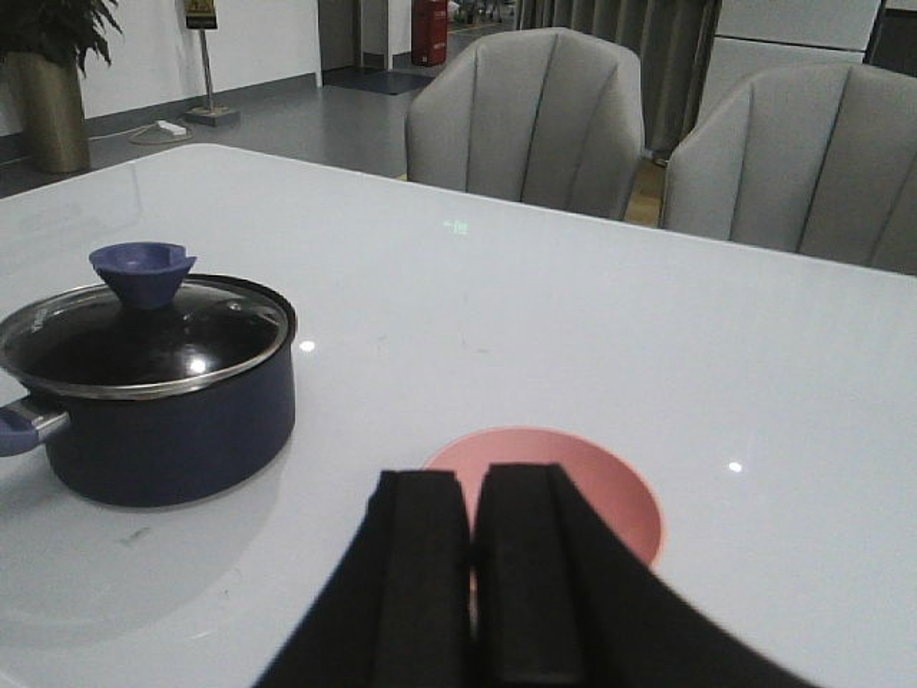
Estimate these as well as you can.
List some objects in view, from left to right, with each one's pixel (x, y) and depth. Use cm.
1. dark blue cooking pot: [156, 384]; 40.0 cm
2. grey upholstered chair: [552, 118]; 135.9 cm
3. pink plate: [612, 488]; 42.7 cm
4. grey upholstered chair: [813, 159]; 117.7 cm

